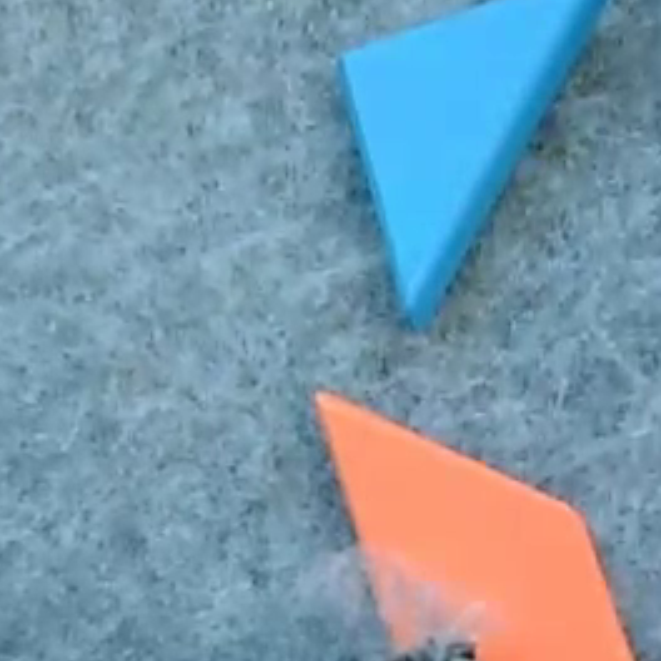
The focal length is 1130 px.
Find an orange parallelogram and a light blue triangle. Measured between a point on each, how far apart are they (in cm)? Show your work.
Orange parallelogram: at (444, 519), depth: about 12.9 cm
Light blue triangle: at (449, 98), depth: about 13.4 cm
Offset across the image: about 5.0 cm
Depth offset = 13.4 - 12.9 = 0.5 cm
Total distance = sqrt(offset across the image^2 + depth offset^2) = sqrt(5.0^2 + 0.5^2) = 5.0 cm
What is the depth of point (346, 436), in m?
0.132
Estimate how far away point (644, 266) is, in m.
0.137
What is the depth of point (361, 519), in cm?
13.1
